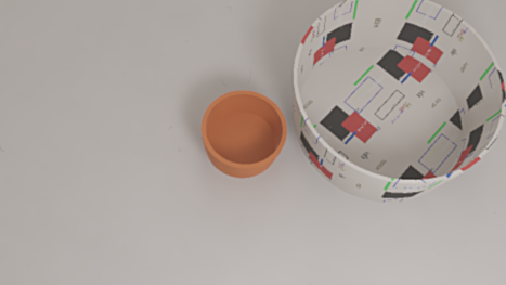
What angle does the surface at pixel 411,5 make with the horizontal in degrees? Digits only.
84
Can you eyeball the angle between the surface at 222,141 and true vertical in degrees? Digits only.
90
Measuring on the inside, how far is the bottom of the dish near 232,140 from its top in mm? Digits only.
31
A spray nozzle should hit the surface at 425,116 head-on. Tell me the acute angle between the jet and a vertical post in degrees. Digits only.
0
